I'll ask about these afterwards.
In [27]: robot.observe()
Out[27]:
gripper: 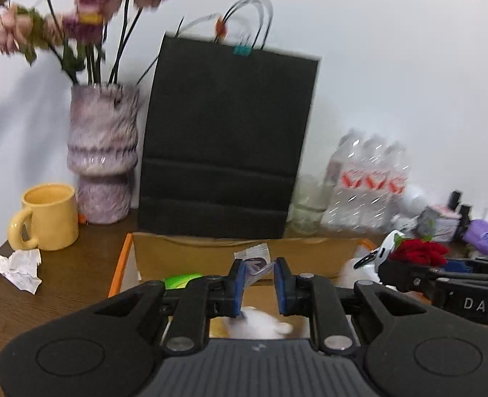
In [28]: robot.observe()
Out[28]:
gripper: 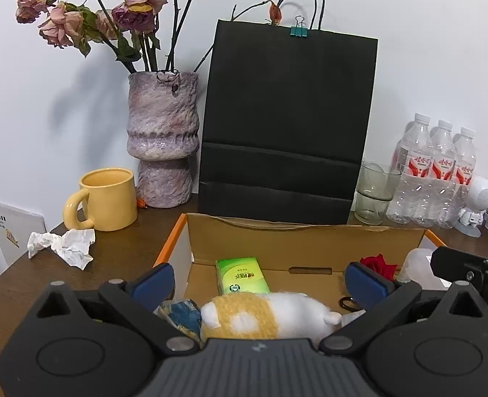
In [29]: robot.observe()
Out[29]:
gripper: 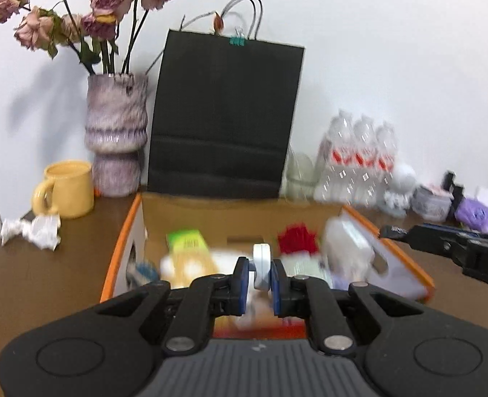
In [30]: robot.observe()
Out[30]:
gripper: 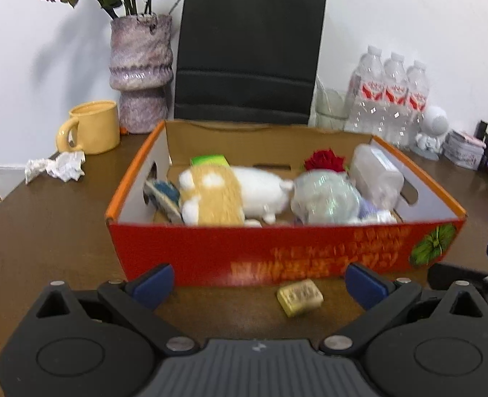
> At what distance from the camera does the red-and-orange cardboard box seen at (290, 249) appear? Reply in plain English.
It's about 7.6 inches away.
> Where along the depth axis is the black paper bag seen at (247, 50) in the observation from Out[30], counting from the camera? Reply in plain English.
16.6 inches.
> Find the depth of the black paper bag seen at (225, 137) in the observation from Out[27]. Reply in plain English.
Roughly 16.0 inches from the viewpoint.
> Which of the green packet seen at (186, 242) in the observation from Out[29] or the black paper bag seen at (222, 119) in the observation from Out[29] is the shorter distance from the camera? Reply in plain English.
That would be the green packet.
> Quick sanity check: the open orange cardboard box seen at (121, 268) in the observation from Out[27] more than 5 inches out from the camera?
yep
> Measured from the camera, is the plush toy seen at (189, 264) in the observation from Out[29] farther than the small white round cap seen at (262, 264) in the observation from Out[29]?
yep
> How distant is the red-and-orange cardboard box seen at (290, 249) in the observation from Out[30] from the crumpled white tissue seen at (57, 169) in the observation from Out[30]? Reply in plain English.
I get 14.2 inches.
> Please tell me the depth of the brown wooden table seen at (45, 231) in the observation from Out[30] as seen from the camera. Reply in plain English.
Looks like 9.8 inches.
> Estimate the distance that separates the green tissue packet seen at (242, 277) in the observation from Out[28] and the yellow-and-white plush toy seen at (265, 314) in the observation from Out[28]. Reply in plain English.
roughly 3.7 inches
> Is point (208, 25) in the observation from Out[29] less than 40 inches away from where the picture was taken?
yep
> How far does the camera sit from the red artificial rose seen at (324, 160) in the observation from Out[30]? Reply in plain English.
Looks like 13.3 inches.
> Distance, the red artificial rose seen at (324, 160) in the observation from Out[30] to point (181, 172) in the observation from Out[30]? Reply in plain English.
Looks like 7.8 inches.
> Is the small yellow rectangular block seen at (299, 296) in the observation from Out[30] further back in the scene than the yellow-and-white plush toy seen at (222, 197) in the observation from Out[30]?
nope
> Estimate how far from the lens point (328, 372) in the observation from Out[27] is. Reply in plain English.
Somewhere near 1.9 inches.
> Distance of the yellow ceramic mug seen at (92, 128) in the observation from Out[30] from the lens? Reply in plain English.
That's 15.6 inches.
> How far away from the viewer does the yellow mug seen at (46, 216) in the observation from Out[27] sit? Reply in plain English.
Roughly 12.2 inches.
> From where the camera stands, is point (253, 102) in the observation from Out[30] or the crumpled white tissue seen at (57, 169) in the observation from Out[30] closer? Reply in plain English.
The closer one is the crumpled white tissue seen at (57, 169) in the observation from Out[30].
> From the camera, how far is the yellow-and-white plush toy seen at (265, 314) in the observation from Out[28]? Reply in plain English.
Around 7.8 inches.
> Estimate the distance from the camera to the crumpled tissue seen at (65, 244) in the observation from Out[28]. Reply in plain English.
I'd estimate 12.3 inches.
